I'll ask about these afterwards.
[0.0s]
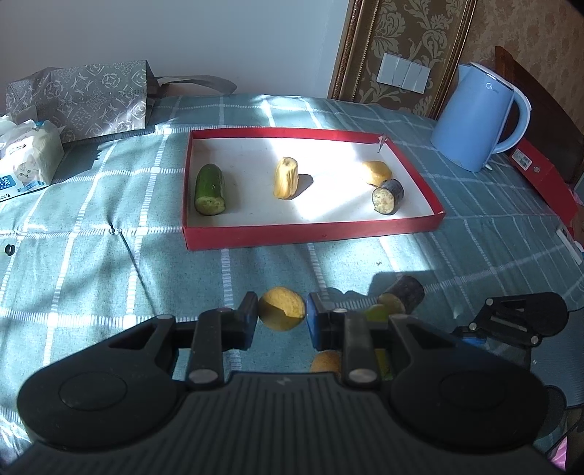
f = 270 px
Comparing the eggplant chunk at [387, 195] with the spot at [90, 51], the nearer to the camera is the eggplant chunk at [387, 195].
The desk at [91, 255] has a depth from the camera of 229 mm.
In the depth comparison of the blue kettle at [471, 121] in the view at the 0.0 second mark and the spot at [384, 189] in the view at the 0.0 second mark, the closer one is the spot at [384, 189] in the view at the 0.0 second mark.
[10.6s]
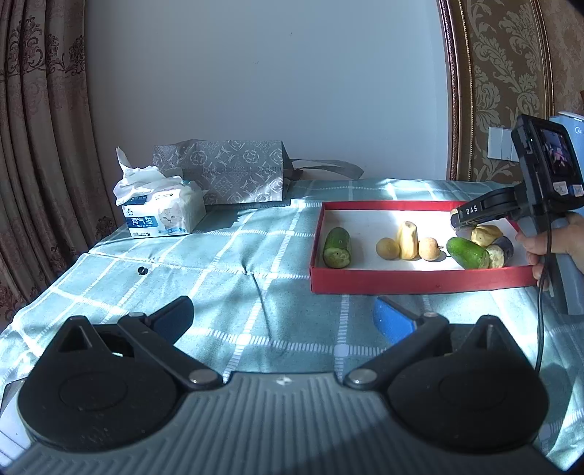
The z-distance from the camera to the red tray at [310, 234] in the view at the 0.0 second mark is 273 mm.
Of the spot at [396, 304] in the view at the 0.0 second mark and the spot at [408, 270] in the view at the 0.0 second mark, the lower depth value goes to the spot at [396, 304] in the view at the 0.0 second mark.
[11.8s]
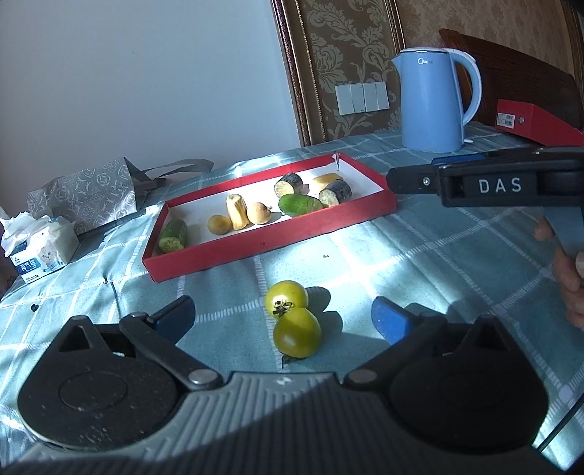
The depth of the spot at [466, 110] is 465 mm.
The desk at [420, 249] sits 256 mm from the camera.
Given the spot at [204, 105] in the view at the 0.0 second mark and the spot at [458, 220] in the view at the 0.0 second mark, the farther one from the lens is the spot at [204, 105] in the view at the 0.0 second mark.
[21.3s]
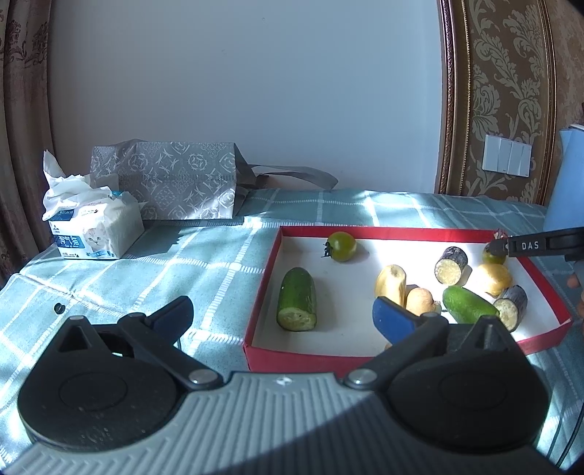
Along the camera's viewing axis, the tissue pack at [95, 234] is 306 mm out.
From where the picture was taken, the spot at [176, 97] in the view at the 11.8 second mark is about 676 mm away.
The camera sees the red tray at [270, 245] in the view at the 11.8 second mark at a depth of 301 mm.
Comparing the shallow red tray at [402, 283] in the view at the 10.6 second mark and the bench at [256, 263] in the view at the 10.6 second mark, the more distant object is the bench.
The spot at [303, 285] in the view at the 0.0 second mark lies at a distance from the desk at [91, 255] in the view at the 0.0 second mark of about 219 mm.
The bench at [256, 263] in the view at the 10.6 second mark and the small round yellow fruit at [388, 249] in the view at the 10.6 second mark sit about 169 mm from each other.
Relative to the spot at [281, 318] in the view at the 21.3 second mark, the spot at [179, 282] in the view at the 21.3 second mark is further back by 78 mm.
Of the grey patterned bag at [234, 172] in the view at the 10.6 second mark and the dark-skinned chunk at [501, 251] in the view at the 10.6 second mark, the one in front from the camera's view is the dark-skinned chunk.
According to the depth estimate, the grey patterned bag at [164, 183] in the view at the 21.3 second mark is 412 mm from the camera.
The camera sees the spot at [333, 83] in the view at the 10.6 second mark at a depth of 670 mm.
